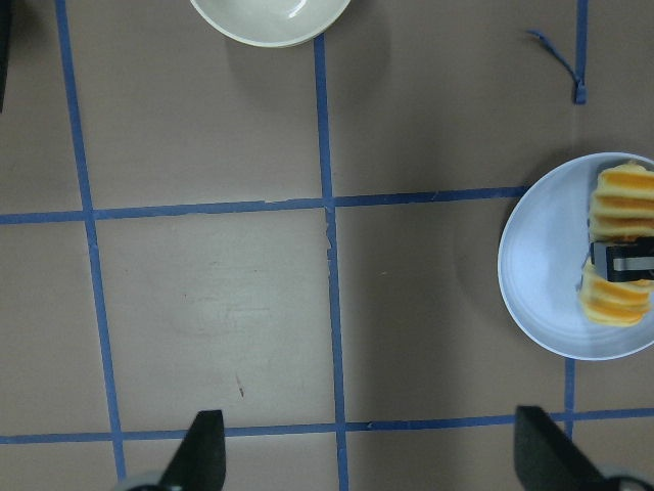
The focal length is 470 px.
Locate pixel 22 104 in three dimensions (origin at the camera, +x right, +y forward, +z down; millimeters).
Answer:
(-304, 464, -138)

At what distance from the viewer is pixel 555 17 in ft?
1.450

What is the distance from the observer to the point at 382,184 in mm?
470

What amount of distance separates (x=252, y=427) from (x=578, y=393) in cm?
35.2

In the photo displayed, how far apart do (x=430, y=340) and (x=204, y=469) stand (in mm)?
398

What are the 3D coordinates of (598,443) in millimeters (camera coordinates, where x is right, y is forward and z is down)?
(290, 512, 216)

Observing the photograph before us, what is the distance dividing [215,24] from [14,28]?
20.8cm

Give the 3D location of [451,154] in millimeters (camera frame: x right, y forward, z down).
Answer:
(118, 465, -88)

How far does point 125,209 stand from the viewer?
1.571 ft

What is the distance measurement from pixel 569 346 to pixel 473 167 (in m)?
0.207

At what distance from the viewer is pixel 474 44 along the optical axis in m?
0.447

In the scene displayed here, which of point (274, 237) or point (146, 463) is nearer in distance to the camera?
point (274, 237)

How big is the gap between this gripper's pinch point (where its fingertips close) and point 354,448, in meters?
0.392

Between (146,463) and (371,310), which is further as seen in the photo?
(146,463)

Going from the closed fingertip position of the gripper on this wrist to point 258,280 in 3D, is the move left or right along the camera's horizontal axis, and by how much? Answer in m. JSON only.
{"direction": "left", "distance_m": 0.088}

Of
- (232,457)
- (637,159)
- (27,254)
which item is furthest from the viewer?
(232,457)

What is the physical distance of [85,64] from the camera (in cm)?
45.7

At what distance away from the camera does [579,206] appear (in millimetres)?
470

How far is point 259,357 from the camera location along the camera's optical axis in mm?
502

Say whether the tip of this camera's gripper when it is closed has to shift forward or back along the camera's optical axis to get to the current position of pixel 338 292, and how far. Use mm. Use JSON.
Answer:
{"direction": "forward", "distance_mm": 328}

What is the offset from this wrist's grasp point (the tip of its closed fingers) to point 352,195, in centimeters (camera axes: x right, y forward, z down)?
(0.9, 31.2, -10.7)

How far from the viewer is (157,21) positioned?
45.0cm

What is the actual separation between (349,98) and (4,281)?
0.405 meters

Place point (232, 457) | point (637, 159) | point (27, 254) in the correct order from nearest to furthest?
1. point (637, 159)
2. point (27, 254)
3. point (232, 457)

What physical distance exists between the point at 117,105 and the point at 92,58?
0.049 meters

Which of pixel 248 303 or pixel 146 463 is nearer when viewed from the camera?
pixel 248 303

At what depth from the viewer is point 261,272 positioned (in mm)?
487
